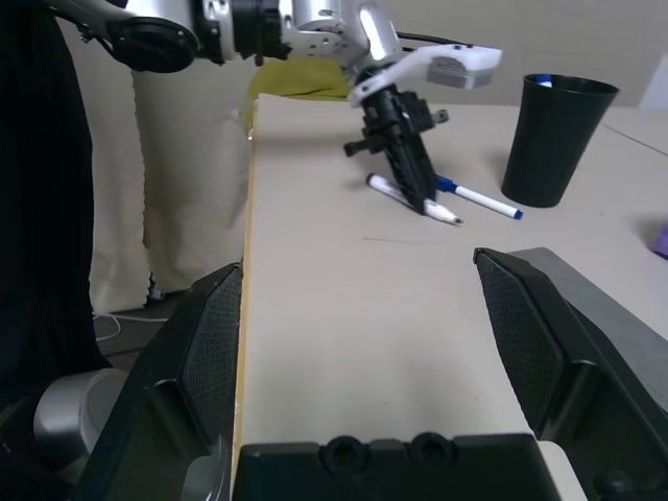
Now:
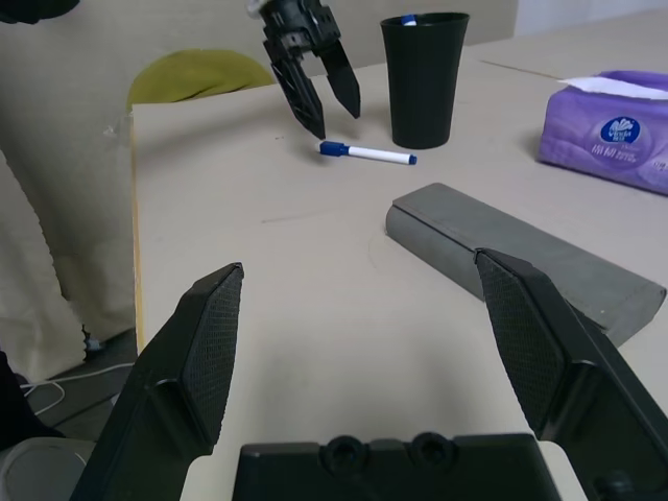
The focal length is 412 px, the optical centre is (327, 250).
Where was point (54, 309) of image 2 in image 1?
[132, 252]
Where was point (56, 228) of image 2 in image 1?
[155, 181]
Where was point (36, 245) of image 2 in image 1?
[134, 192]
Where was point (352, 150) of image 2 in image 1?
[459, 190]
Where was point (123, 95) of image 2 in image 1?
[247, 79]
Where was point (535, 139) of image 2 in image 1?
[654, 227]
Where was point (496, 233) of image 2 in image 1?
[599, 317]
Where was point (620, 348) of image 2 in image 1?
out of view
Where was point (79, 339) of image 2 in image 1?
[145, 286]
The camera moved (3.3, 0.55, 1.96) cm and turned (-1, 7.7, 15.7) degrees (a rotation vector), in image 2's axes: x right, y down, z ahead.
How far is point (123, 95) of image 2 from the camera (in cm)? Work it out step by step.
In image 1: (247, 79)
Lens distortion: small
Corrected for the turn = (247, 79) rotated by (1, -7.7, -15.7) degrees = (140, 100)
Shift in x = 140 - 123 = 17 px
Pixels from centre = 140 - 327 = -187 px
Depth = (focal length * move right - pixels from centre * move ahead) / shift = (412 * 3.3 - (-187) * 1.96) / 17 = (1359.6 - (-366.52)) / 17 = 1726.12 / 17 = 101.5 cm
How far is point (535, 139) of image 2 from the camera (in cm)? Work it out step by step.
In image 1: (654, 227)
Lens distortion: small
Corrected for the turn = (654, 227) rotated by (1, -7.7, -15.7) degrees = (556, 149)
Shift in x = 556 - 535 = 21 px
Pixels from centre = 556 - 327 = 229 px
Depth = (focal length * move right - pixels from centre * move ahead) / shift = (412 * 3.3 - 229 * 1.96) / 21 = (1359.6 - 448.84) / 21 = 910.76 / 21 = 43.4 cm
